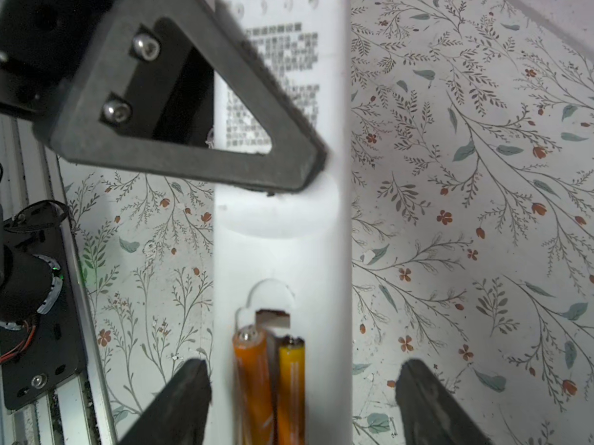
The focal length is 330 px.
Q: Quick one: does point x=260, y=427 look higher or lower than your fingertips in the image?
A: lower
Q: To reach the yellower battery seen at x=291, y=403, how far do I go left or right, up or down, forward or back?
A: 3 millimetres left; 14 millimetres down; 2 millimetres forward
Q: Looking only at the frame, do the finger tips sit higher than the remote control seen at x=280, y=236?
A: no
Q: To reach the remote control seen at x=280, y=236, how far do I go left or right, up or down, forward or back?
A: 6 millimetres left; 27 millimetres up; 28 millimetres forward
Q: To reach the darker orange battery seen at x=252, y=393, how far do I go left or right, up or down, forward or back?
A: 15 millimetres left; 11 millimetres down; 3 millimetres forward
